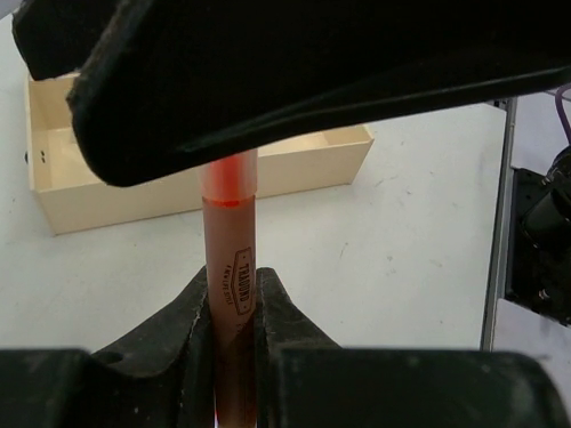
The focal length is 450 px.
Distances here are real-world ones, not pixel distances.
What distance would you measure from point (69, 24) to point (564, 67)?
0.09m

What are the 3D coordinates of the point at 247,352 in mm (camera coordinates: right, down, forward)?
(-9, 33, 107)

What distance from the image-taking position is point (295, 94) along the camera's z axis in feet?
0.22

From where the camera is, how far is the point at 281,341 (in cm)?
8.4

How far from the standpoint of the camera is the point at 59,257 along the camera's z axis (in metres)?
0.41

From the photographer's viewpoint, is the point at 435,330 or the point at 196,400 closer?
the point at 196,400

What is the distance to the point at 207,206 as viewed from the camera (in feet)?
0.30

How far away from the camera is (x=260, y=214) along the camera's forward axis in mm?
485

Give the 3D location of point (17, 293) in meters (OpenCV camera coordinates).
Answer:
(-0.240, 0.072, 0.383)

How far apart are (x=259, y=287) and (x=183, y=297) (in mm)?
21

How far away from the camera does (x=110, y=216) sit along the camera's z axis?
0.43 metres

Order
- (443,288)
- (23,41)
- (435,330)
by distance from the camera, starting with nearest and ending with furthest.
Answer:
1. (23,41)
2. (435,330)
3. (443,288)

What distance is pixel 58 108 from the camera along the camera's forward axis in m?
0.48

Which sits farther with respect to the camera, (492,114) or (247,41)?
(492,114)

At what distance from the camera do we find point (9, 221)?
0.42 m

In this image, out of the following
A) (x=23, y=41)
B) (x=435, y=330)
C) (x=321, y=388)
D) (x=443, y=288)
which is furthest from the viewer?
(x=443, y=288)

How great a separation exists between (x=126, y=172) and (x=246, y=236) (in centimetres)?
3.8

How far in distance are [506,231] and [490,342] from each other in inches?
5.79

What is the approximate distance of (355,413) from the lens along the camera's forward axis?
0.103 ft

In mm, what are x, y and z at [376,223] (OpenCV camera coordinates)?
(100, 11, 508)

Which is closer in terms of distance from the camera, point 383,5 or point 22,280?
point 383,5

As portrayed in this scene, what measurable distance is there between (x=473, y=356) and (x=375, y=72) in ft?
0.16

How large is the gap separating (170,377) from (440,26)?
0.07m
